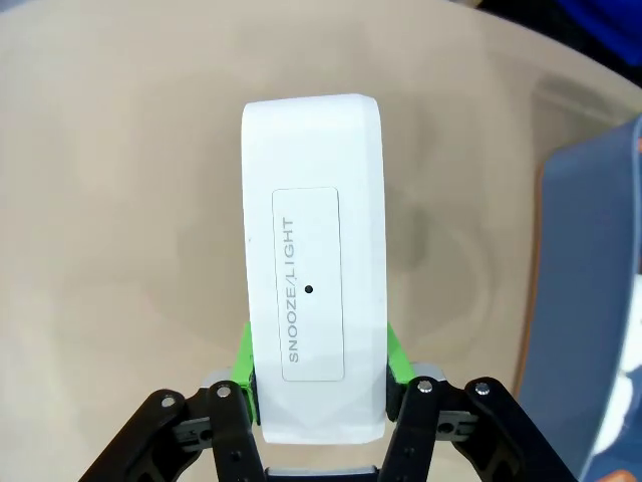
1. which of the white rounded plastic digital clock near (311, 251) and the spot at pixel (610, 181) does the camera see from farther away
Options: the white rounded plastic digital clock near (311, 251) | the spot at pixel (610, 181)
the spot at pixel (610, 181)
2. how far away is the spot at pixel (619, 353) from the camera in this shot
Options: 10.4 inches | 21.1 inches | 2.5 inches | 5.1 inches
5.1 inches
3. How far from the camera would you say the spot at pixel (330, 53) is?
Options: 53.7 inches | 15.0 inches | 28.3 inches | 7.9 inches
7.9 inches
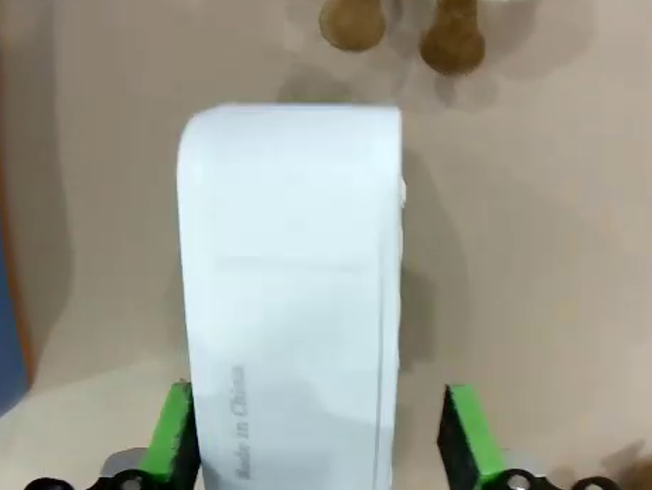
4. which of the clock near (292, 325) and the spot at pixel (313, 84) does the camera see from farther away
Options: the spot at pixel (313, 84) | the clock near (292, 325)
the spot at pixel (313, 84)
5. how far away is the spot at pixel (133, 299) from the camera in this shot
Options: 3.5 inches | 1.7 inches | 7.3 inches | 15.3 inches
7.3 inches
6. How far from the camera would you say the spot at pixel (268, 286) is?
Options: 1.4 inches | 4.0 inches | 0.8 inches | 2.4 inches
4.0 inches
